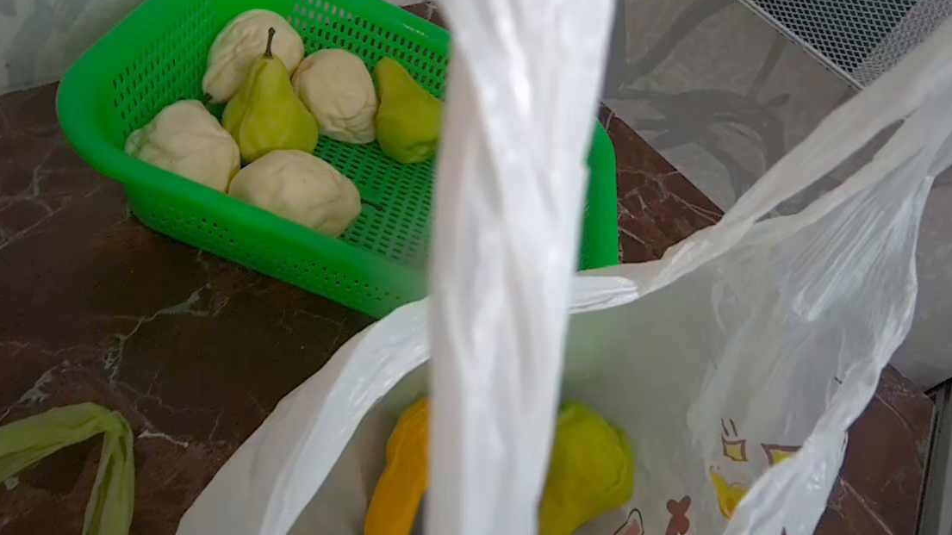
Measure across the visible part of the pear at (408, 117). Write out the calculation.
True size ~ 7.5 cm
Opposite edges: (407, 72), (409, 162)
Size in pixels = sqrt((409 - 407)**2 + (162 - 72)**2) = 90 px
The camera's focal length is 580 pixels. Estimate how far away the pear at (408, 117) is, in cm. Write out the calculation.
Distance from the camera = focal length * true size / size in pixels = 580 * 7.5 / 90 = 48.3 cm
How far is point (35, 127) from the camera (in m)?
0.43
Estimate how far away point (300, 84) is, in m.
0.48
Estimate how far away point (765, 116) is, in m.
0.70
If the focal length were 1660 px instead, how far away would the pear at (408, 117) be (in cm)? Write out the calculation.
Distance from the camera = focal length * true size / size in pixels = 1660 * 7.5 / 90 = 138.3 cm
